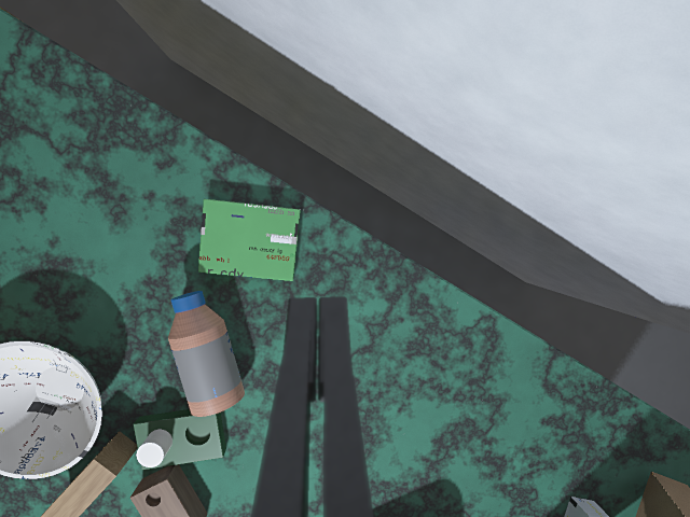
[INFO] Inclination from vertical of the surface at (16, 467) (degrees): 28
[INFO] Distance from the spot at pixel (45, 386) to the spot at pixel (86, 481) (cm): 11.0
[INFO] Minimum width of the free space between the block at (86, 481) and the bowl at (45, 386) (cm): 0.9
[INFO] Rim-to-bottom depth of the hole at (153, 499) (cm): 0.6
